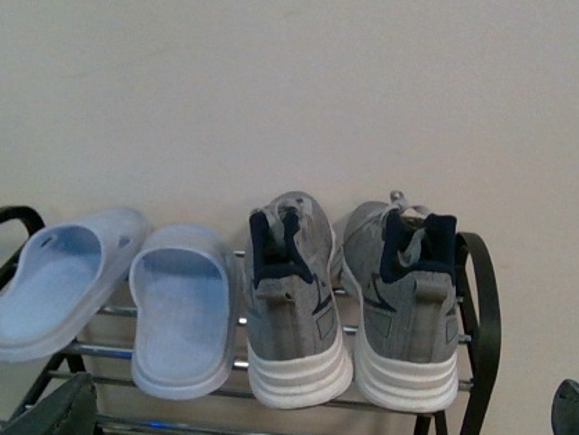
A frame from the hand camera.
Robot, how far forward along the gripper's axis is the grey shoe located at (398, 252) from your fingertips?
approx. 277 mm
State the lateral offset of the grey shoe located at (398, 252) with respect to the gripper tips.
77 mm right
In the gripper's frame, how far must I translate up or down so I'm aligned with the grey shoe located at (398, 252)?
120 mm down
